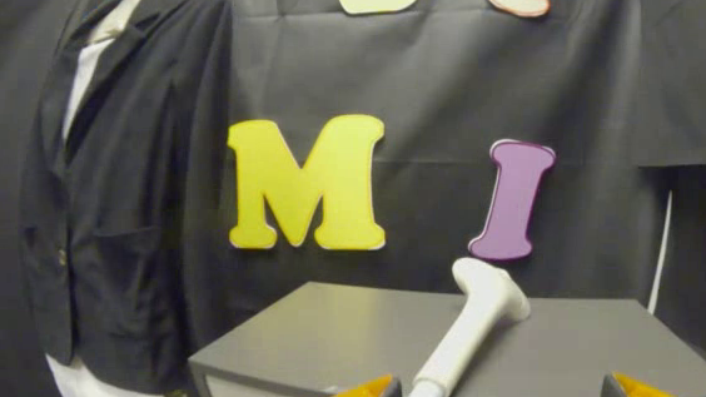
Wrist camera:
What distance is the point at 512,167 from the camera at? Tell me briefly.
From the lens, the point at 512,167 is about 77 centimeters away.
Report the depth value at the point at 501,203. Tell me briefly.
The z-distance from the camera to the point at 501,203 is 78 centimeters.
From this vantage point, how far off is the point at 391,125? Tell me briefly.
The distance between the lens and the point at 391,125 is 81 centimeters.
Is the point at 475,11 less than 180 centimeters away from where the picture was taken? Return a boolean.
true
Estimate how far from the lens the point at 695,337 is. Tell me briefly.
Relative to the camera, the point at 695,337 sits at a depth of 48 centimeters.
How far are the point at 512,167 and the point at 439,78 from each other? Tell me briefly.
The point at 512,167 and the point at 439,78 are 26 centimeters apart.
